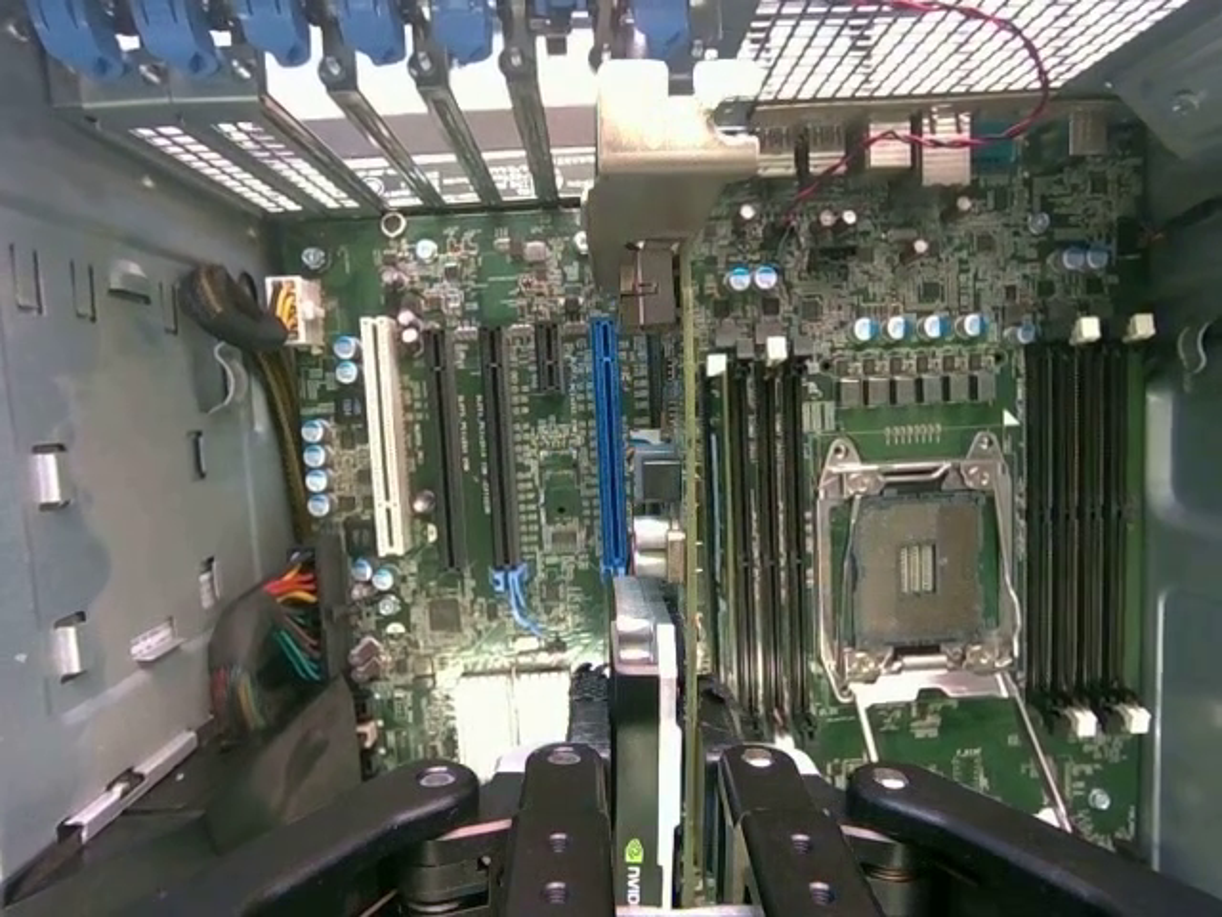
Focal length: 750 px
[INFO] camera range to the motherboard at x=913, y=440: 28.6 centimetres
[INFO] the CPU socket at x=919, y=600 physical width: 7.4 centimetres
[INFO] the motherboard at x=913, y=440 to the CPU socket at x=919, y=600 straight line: 6.2 centimetres
